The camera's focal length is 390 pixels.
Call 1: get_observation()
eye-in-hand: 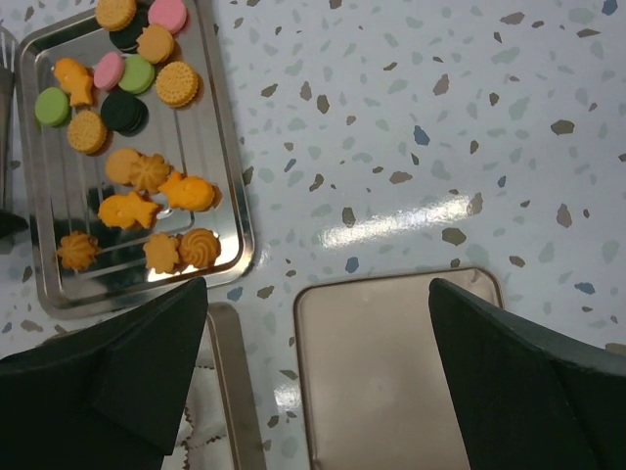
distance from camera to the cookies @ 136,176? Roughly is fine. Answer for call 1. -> 403 mm.
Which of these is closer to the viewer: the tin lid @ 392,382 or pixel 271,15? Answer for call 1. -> The tin lid @ 392,382.
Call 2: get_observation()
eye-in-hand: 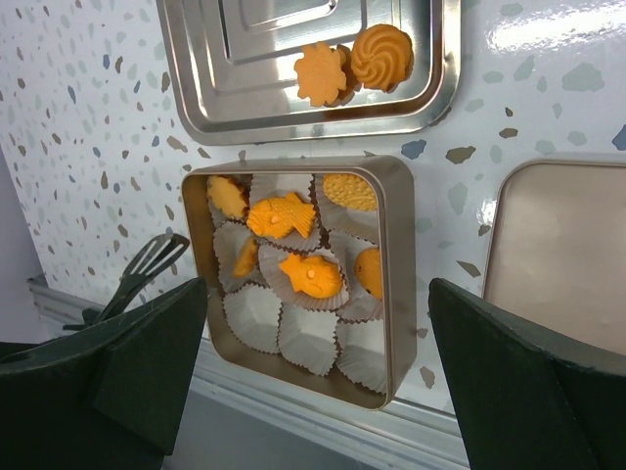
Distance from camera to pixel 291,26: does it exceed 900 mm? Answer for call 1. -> No.
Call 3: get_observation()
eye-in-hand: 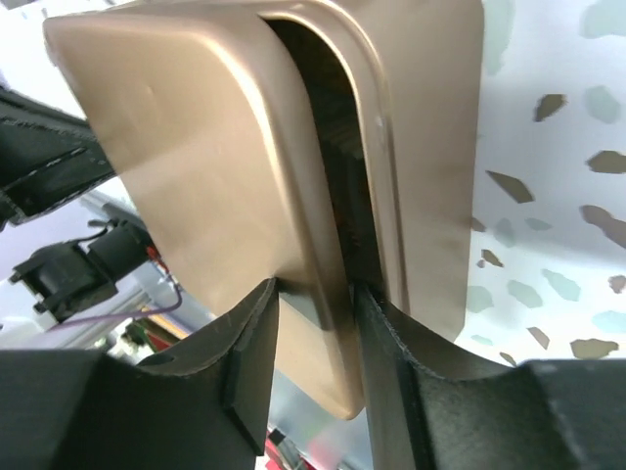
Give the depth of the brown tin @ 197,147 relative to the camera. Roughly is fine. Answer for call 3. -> 120 mm.
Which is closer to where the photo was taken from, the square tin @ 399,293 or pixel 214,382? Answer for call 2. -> The square tin @ 399,293.
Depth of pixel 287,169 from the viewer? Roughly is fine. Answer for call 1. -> 389 mm.
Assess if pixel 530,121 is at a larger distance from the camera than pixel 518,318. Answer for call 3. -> No.
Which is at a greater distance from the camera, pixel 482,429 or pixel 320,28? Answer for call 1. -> Pixel 320,28.
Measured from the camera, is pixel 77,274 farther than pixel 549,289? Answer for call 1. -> Yes.
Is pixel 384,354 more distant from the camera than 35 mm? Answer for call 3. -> Yes.
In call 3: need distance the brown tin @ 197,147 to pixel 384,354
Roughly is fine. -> 84 mm.
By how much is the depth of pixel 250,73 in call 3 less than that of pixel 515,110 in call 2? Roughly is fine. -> 148 mm.
